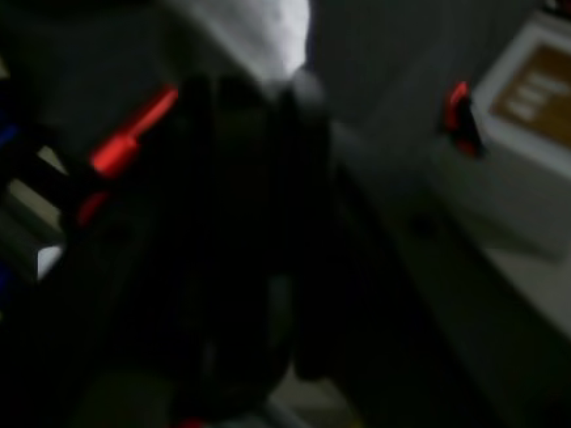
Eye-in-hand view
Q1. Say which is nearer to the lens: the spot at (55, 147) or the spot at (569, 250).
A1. The spot at (55, 147)

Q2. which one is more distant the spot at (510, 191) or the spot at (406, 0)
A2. The spot at (510, 191)

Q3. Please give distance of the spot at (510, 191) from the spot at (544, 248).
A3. 22 centimetres

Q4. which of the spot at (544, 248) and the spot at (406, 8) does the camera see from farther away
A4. The spot at (544, 248)

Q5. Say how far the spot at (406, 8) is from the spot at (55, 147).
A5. 32 centimetres

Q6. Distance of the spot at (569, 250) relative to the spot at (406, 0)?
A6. 180 centimetres

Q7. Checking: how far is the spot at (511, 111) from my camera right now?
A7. 214 centimetres

